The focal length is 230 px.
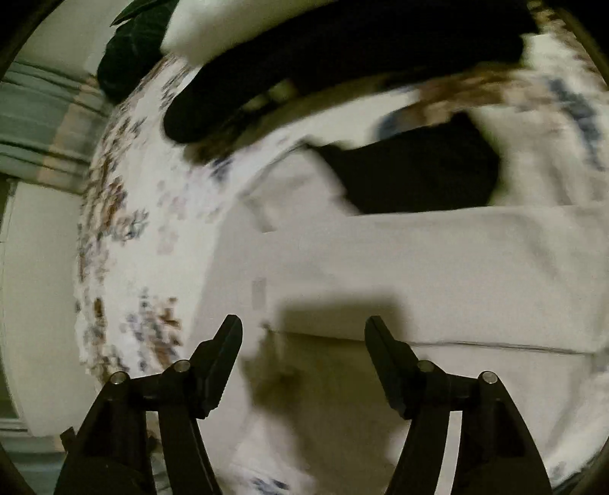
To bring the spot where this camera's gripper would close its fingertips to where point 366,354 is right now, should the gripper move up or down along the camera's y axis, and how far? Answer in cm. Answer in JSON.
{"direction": "down", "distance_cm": 3.7}

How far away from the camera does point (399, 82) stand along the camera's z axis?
0.540ft

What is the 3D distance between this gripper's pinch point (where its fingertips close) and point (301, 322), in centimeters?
6.0

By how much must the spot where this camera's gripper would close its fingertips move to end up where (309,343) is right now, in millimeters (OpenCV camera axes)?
(6, 34, 52)

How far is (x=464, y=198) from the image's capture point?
0.448 ft

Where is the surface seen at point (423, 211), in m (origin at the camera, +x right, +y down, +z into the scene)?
(0.089, -0.032, 0.151)

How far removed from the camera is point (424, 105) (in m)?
0.15

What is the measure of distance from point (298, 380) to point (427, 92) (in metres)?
0.28

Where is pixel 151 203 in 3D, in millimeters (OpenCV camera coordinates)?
(-250, -87, 329)

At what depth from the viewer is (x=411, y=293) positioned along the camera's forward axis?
5.92 inches

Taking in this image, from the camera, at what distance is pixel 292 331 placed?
19.0cm

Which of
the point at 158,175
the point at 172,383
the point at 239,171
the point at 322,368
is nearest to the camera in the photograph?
the point at 172,383

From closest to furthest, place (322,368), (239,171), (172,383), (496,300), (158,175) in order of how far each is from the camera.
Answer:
(172,383) < (496,300) < (322,368) < (239,171) < (158,175)

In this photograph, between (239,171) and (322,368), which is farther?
(239,171)

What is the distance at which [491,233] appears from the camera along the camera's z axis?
4.94 inches

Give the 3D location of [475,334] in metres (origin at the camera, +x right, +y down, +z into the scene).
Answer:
(0.122, 0.055, 0.124)

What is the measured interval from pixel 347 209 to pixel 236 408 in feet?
0.76

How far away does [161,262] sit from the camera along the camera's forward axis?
11.59 inches

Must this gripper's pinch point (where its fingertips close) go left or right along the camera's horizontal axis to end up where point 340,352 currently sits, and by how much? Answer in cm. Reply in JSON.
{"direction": "right", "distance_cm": 3.0}

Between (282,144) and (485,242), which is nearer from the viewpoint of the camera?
(485,242)

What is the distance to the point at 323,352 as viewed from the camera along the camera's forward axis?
0.17m

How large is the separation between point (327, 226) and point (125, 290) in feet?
1.30

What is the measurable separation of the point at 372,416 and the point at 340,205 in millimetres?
172

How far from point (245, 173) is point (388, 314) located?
0.635 feet

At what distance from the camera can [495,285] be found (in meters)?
0.12

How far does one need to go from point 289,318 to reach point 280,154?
0.504ft

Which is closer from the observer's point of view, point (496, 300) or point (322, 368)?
point (496, 300)
